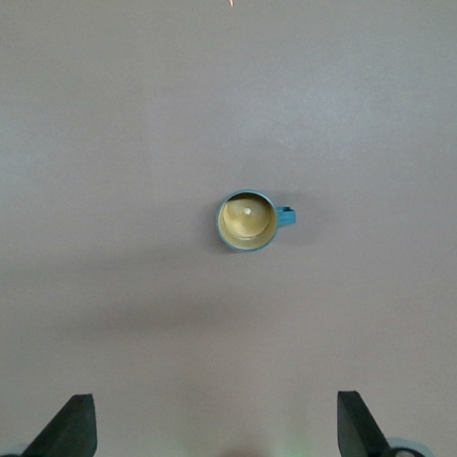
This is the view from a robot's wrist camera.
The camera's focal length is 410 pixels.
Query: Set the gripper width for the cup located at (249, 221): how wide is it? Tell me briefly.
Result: Edge to edge, the cup located at (249, 221) spans 9.2 centimetres.
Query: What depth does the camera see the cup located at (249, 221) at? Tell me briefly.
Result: From where the picture was taken, the cup located at (249, 221) is about 62.2 centimetres away.
